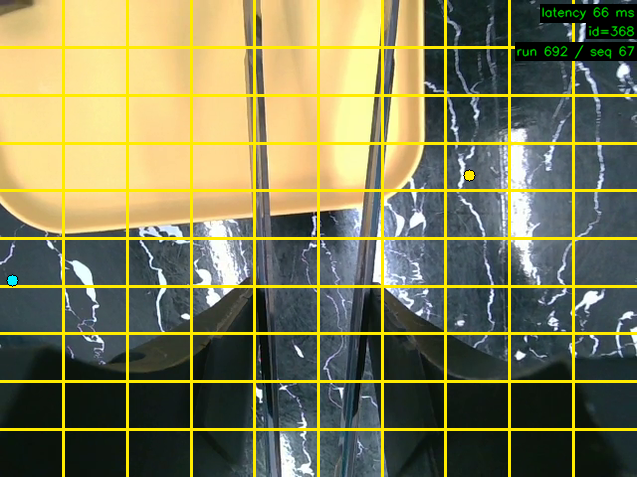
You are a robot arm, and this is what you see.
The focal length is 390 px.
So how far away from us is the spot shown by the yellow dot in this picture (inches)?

About 8.5 in

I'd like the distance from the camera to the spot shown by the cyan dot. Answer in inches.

About 8.7 in

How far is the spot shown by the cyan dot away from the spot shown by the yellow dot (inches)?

About 10.5 in

